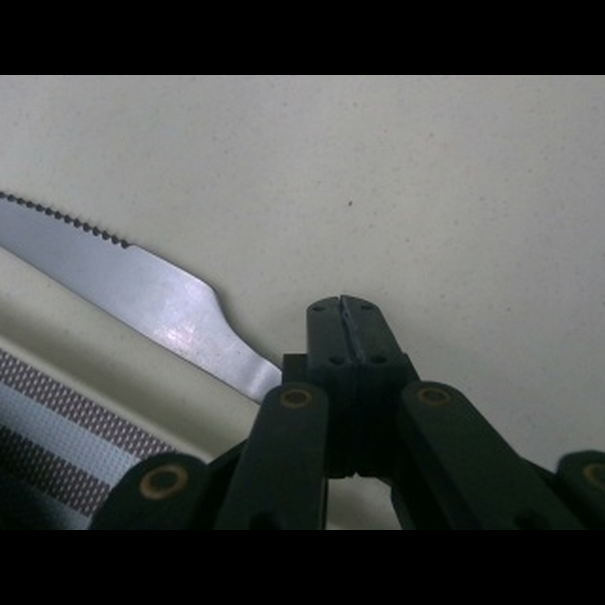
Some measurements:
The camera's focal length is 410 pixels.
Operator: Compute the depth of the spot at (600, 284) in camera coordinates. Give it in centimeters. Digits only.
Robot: 10.8
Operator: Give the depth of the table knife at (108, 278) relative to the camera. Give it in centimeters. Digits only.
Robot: 12.0
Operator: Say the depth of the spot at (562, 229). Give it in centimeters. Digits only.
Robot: 10.9
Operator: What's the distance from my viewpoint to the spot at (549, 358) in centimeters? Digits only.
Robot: 11.0
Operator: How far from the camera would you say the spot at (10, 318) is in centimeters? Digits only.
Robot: 11.9
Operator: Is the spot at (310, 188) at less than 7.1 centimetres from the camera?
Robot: No
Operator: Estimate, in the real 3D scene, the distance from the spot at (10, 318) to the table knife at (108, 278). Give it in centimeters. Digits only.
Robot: 3.1
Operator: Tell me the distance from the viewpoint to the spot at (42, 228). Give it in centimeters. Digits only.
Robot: 12.2
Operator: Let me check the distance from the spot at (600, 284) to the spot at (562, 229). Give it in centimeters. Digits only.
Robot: 1.8
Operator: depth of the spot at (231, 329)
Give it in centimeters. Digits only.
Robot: 11.7
